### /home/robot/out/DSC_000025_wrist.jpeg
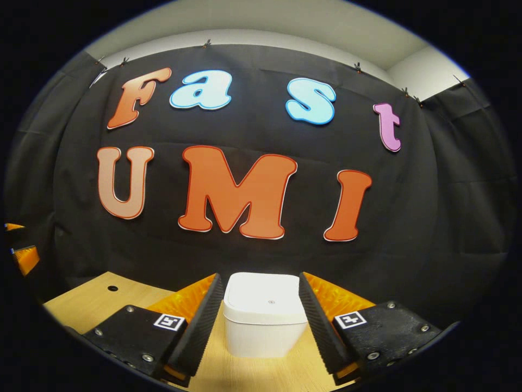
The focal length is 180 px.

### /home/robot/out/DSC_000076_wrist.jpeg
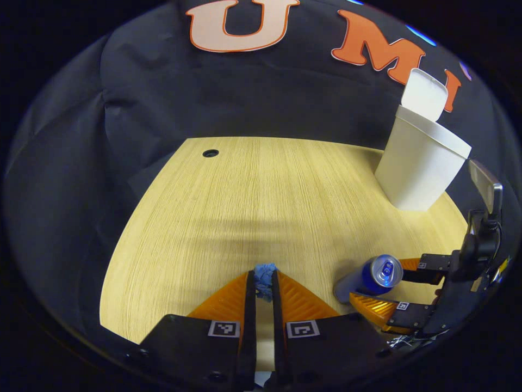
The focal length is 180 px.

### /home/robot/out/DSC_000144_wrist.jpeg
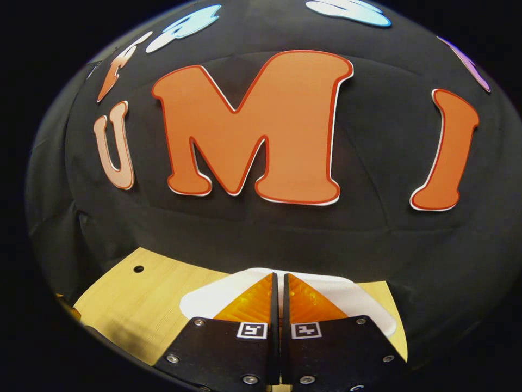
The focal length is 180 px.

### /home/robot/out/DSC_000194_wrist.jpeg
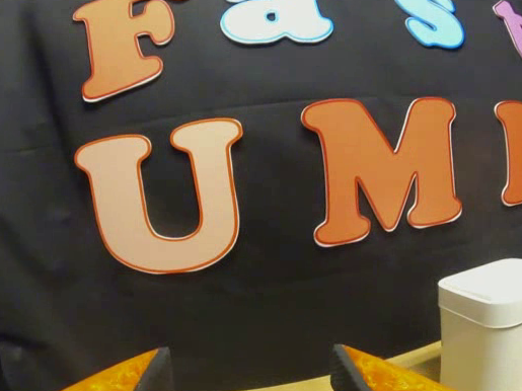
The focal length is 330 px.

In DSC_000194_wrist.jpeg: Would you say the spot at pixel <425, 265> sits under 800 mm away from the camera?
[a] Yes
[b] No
a
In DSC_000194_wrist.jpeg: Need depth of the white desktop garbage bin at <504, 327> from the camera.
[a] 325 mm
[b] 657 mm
a
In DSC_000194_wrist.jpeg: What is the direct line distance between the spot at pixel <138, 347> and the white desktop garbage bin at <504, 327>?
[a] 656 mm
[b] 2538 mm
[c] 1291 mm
a
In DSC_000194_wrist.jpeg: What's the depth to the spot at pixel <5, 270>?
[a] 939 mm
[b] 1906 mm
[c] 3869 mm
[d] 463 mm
d
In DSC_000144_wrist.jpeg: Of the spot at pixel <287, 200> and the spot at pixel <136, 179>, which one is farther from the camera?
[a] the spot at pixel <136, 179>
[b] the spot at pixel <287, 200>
a
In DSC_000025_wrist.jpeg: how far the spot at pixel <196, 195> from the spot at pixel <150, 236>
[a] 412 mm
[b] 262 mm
b
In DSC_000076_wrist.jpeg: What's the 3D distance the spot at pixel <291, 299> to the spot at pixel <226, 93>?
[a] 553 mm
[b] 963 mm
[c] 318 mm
a
